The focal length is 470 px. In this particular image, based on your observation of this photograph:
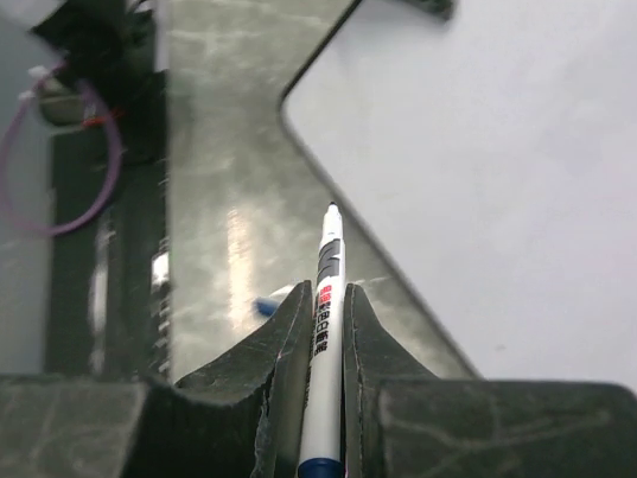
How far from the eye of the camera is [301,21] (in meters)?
0.55

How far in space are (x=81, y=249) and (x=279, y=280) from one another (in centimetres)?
20.4

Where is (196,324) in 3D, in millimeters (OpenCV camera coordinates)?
(-116, 82, 453)

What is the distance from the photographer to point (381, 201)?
357 mm

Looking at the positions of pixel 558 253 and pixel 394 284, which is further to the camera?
pixel 394 284

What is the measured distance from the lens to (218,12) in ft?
1.85

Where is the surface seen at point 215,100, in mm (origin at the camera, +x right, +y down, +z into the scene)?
(-115, -155, 528)

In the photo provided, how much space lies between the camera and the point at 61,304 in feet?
1.53

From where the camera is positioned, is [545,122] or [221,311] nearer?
[545,122]

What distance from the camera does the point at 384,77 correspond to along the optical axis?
0.31m

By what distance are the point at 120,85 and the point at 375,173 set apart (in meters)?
0.30

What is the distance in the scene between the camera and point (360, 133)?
1.125 feet

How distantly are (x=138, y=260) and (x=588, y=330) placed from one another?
1.324ft

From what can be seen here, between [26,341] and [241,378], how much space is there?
47.1cm

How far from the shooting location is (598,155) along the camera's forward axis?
26.7 cm

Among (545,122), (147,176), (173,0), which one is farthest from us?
(173,0)

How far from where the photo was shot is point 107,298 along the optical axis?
46.5cm

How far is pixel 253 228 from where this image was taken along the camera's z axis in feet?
1.57

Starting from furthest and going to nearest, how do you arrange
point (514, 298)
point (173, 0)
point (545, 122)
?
point (173, 0)
point (514, 298)
point (545, 122)

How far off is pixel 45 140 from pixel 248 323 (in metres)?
0.31

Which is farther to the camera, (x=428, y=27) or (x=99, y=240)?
(x=99, y=240)

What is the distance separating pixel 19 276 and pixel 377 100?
39.6 cm

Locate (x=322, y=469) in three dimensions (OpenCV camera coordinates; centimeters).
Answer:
(0.1, 4.8, 9.6)
